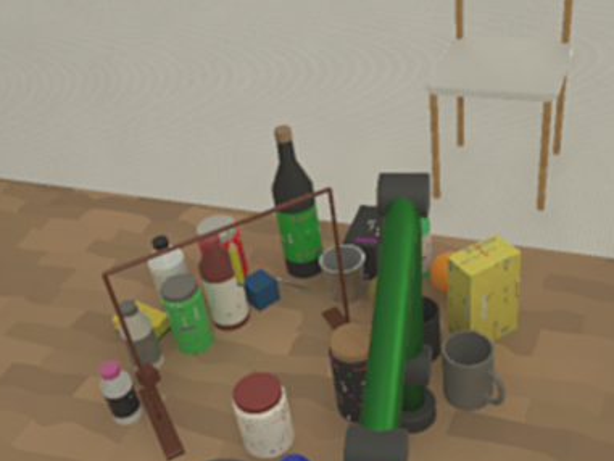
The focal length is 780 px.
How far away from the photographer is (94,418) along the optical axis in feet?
4.156

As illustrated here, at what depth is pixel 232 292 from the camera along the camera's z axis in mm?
1346

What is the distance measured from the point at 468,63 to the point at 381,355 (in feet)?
6.769

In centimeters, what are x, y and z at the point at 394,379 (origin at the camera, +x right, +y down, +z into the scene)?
(9.8, 16.8, 86.7)

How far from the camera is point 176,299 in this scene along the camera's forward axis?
127.4cm

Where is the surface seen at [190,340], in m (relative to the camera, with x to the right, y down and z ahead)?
(-0.198, 0.189, 1.327)

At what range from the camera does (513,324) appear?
50.80 inches

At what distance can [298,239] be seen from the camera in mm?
1426

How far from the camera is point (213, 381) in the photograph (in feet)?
4.258

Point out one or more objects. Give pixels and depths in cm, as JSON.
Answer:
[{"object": "bottle", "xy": [120, 394], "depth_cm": 120.7}, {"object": "box", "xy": [484, 287], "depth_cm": 120.3}, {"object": "cube", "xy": [261, 289], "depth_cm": 139.9}, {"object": "jar", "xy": [263, 415], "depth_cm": 109.7}]

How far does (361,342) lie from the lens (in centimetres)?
111.4

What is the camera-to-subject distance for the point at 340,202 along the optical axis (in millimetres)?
2987

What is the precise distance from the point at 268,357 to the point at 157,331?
21.2 centimetres
